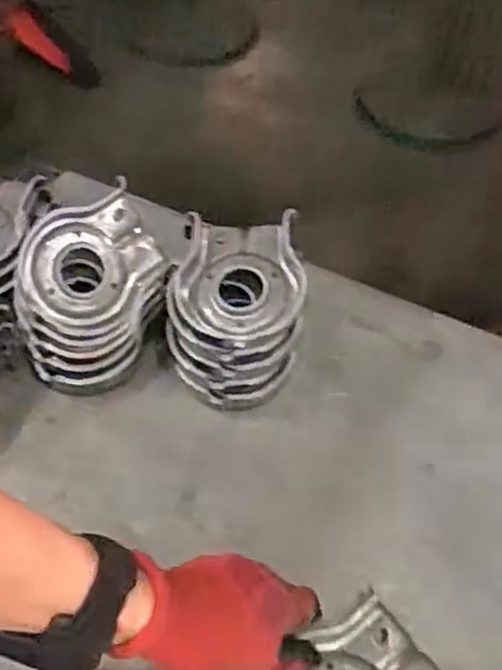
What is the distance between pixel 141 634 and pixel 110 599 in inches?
1.47

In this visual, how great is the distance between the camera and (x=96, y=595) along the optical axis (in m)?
0.377

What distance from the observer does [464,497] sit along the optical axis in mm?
598

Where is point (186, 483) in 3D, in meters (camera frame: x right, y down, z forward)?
(-0.051, 0.117, 0.591)

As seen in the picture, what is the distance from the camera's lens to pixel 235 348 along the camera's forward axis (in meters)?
0.591

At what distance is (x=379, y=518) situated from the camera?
585 mm

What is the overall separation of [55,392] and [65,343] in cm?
4.7

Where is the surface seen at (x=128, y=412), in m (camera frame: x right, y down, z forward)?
(-0.103, 0.065, 0.632)

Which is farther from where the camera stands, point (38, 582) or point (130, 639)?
point (130, 639)

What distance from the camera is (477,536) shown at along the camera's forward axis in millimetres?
577

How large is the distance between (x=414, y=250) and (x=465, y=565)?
1.446 meters

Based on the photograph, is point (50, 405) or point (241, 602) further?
point (50, 405)

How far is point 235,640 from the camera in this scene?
43.4cm

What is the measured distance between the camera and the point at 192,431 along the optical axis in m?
0.621

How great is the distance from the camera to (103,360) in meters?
0.636

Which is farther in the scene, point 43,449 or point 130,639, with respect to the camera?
point 43,449

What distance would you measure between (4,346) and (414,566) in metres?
0.375

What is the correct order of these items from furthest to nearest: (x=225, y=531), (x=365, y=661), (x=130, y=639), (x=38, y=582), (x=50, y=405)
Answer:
(x=50, y=405), (x=225, y=531), (x=365, y=661), (x=130, y=639), (x=38, y=582)

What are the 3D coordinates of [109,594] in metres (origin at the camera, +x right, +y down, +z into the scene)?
(-0.071, 0.130, 0.379)

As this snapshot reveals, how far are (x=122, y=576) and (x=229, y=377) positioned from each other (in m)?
0.243

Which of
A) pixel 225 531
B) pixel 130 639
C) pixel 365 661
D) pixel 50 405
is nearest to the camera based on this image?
pixel 130 639

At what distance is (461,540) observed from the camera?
576 mm

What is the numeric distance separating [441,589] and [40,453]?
0.324 meters
